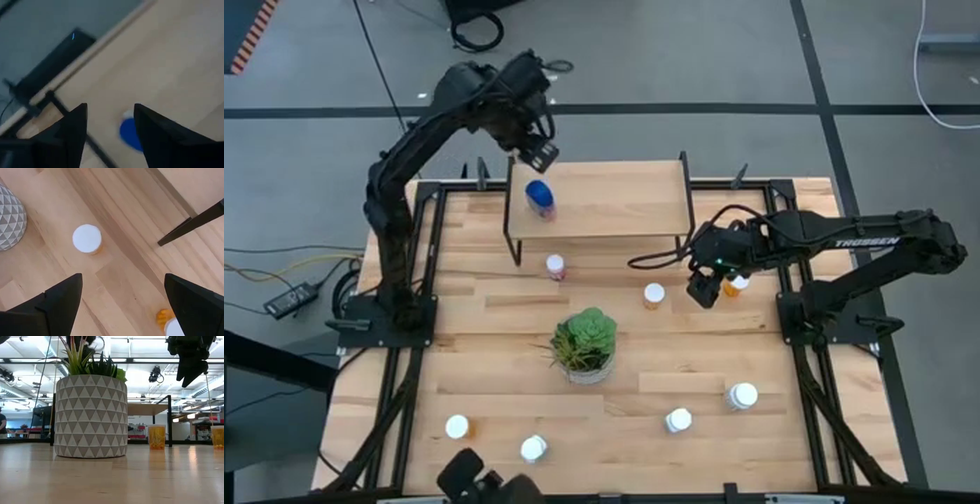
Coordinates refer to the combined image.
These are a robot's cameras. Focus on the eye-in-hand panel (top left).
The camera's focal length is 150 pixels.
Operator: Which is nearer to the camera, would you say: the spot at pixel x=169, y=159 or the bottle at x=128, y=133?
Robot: Looks like the spot at pixel x=169, y=159.
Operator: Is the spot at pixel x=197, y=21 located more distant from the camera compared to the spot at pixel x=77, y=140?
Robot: yes
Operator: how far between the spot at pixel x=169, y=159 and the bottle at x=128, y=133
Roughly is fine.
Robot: Best guess: 181 mm.
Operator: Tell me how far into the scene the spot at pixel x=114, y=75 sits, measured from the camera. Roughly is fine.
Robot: The depth is 255 mm.
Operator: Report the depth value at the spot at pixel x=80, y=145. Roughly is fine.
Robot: About 81 mm from the camera.
